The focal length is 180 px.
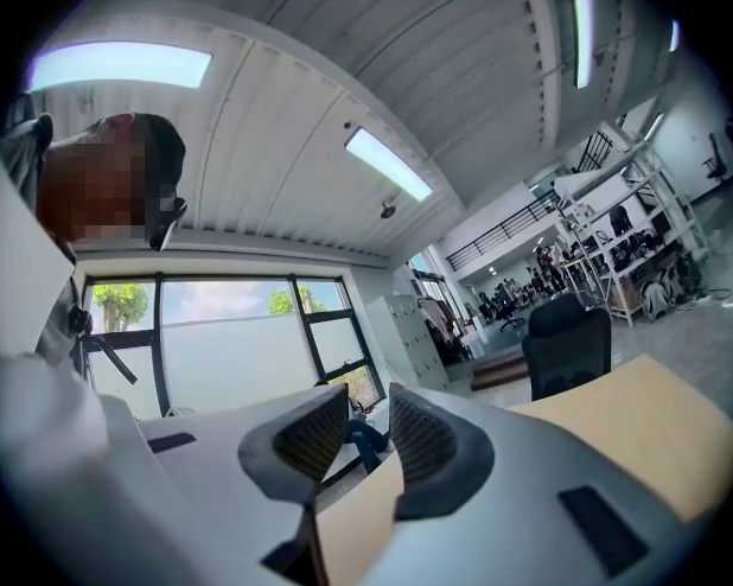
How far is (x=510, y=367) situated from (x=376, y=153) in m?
3.082

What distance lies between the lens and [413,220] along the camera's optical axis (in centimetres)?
286.0

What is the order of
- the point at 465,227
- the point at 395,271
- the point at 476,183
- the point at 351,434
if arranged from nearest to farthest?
the point at 351,434
the point at 476,183
the point at 395,271
the point at 465,227

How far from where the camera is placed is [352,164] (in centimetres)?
159.4

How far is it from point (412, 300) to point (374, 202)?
5.549 ft

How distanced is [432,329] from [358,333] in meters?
1.587

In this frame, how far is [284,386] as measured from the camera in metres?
1.851

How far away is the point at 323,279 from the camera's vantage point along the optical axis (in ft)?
9.687

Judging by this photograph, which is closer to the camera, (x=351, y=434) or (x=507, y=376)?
(x=351, y=434)

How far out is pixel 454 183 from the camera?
2.285 meters

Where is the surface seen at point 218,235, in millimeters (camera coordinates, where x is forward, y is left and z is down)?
(1617, 1621, -643)

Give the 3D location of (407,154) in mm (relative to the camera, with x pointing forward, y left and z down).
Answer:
(1656, -435, -1503)

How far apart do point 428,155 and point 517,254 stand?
405.8 cm

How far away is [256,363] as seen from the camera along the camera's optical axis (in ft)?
5.829

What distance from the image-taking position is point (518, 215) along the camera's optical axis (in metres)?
3.480

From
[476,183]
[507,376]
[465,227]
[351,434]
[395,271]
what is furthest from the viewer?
[465,227]

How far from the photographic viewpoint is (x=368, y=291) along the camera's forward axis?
304.4 cm

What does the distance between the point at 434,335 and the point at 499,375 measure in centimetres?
148.4

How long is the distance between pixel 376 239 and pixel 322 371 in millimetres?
2254

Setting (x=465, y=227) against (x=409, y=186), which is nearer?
(x=409, y=186)

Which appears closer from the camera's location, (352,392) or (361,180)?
(361,180)

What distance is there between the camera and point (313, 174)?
1.559 meters

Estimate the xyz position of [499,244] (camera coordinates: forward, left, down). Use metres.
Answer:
(3.804, -3.323, -1.227)
